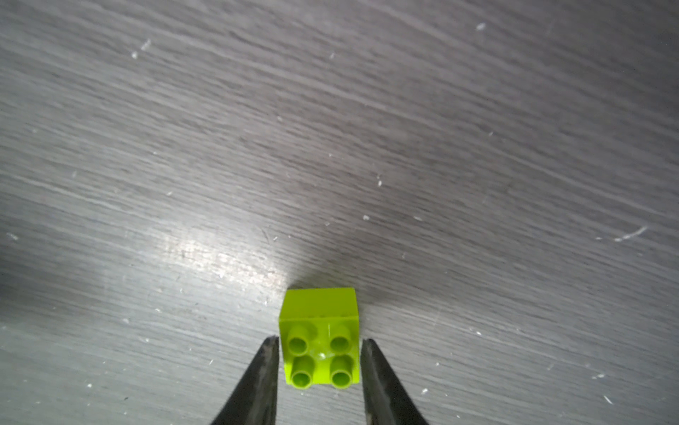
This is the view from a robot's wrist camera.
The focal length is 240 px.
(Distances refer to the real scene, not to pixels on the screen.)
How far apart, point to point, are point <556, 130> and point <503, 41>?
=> 37 mm
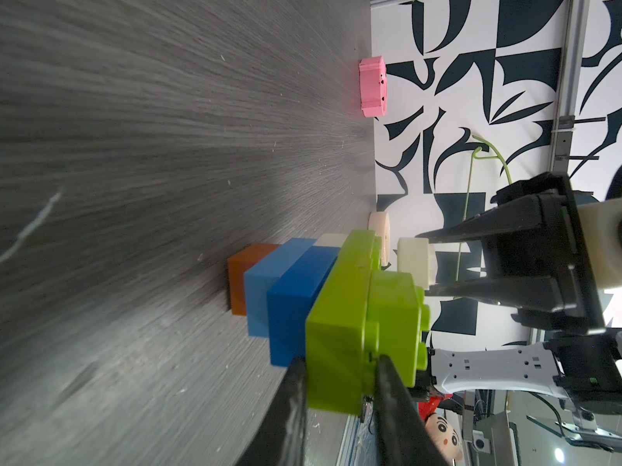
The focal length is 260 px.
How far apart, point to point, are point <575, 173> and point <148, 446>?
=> 862 mm
